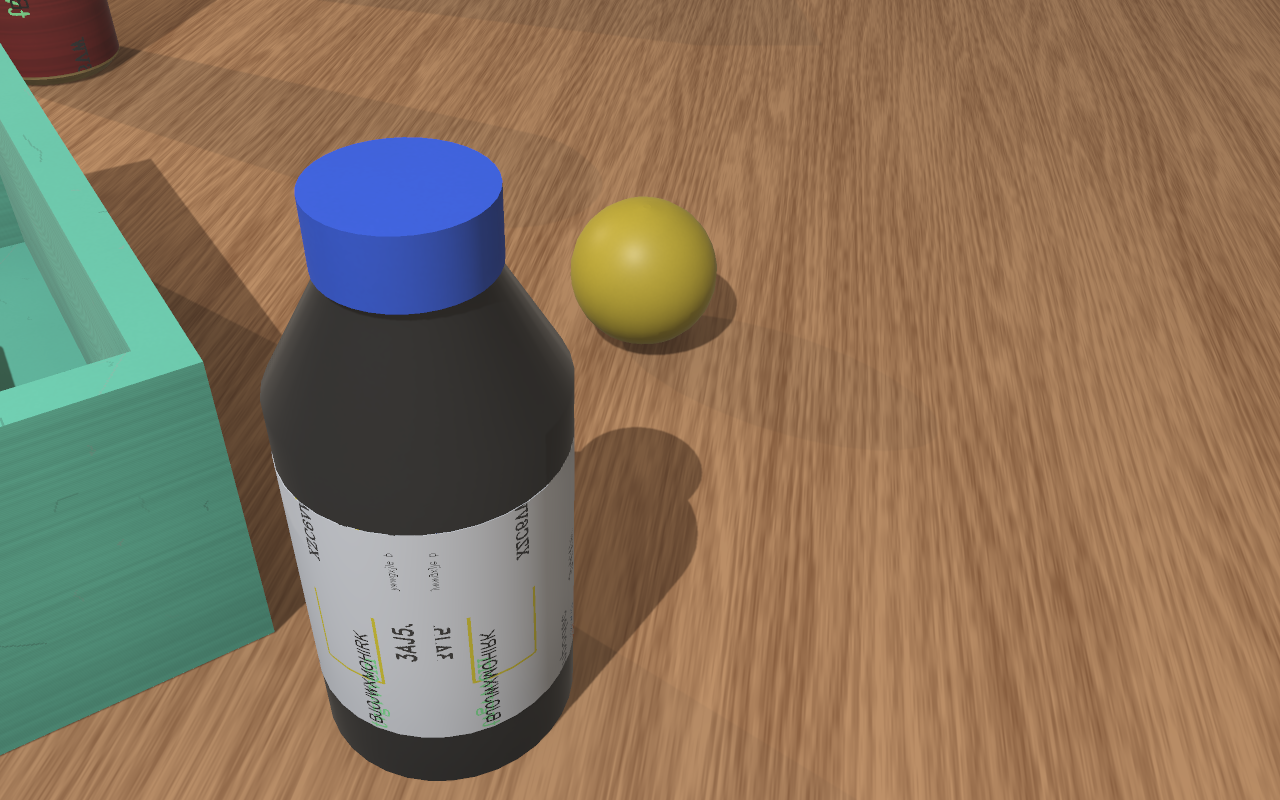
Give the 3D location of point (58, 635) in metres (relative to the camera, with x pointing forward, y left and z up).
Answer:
(0.209, 0.110, -0.045)

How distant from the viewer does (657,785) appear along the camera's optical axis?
21.8 cm

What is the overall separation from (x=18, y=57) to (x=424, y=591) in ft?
1.225

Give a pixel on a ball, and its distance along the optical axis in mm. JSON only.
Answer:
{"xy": [643, 270], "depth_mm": 301}

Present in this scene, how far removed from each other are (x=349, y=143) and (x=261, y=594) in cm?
23.7

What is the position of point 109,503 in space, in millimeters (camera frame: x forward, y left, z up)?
(199, 96, -19)

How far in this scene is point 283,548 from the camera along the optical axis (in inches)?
10.30

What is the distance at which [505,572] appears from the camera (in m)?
0.185

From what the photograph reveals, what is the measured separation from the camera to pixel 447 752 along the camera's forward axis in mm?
210

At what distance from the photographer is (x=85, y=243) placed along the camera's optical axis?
22.2cm

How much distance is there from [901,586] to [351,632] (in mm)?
132

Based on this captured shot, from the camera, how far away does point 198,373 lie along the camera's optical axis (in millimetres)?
195

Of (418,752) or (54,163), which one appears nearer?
(418,752)

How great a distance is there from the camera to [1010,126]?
45.9cm

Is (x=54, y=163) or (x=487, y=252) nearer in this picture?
(x=487, y=252)

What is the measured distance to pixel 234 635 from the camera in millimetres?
236

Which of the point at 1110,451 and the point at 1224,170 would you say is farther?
the point at 1224,170

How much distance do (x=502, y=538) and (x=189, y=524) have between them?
0.238 ft
